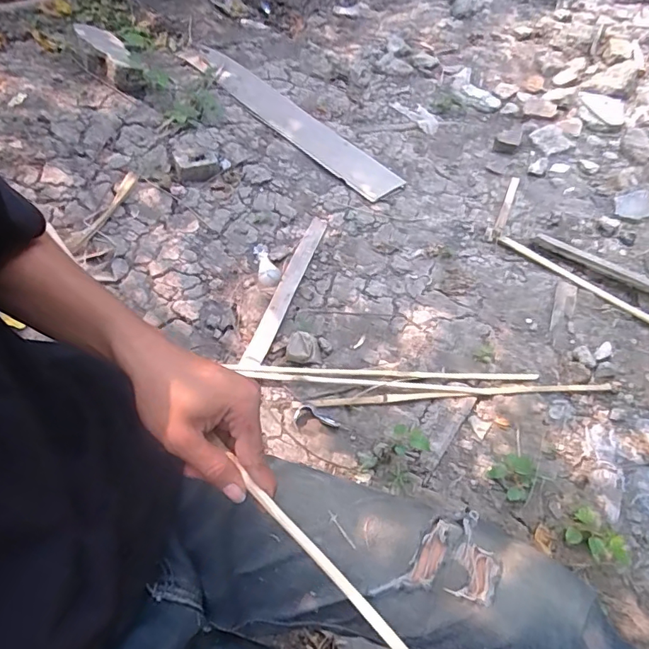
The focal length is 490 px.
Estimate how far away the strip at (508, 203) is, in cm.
121.5
